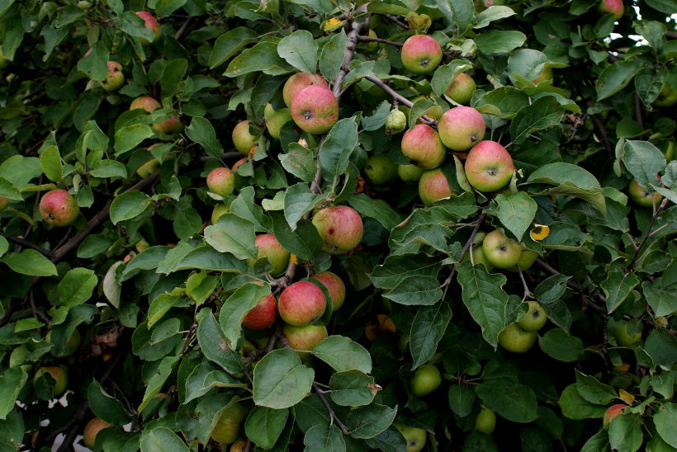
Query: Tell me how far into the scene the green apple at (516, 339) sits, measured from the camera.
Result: 825 mm.
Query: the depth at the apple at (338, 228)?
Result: 678 mm.
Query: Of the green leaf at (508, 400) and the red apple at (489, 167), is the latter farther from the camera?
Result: No.
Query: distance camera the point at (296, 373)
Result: 600 mm.
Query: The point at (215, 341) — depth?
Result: 623 mm.
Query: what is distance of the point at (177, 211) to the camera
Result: 914 mm.
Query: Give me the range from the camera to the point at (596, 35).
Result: 1003 mm.
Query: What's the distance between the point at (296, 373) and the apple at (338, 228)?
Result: 169 mm.
